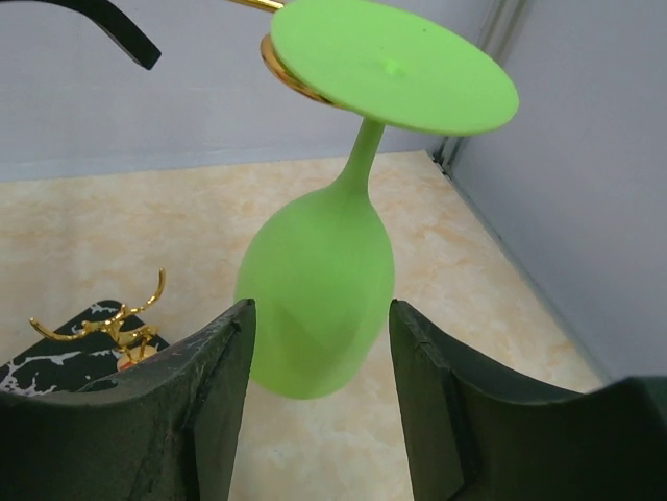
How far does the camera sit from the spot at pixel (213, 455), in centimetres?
9 cm
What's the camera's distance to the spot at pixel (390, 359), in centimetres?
37 cm
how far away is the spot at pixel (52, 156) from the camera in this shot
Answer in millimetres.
460 mm
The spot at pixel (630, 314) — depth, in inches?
17 in
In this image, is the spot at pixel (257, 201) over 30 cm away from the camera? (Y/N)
Y
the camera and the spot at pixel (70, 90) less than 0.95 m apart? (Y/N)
Y
